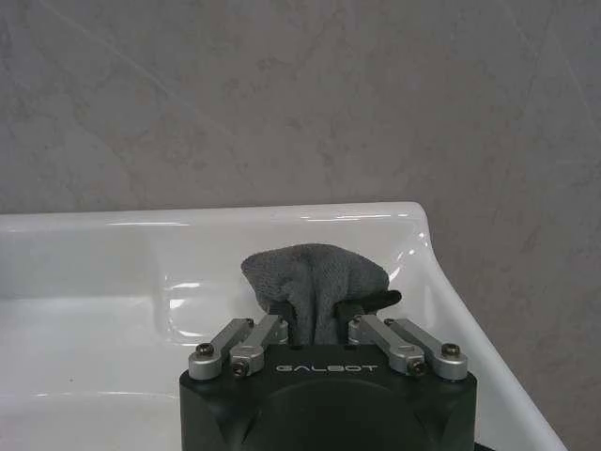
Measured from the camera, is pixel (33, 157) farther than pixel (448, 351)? Yes
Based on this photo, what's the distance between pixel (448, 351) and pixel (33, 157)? 0.311 m
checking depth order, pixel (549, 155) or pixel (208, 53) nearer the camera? Pixel (208, 53)
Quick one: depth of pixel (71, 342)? 0.271 m
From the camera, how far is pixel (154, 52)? 0.250 m
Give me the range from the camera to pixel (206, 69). 0.257 m
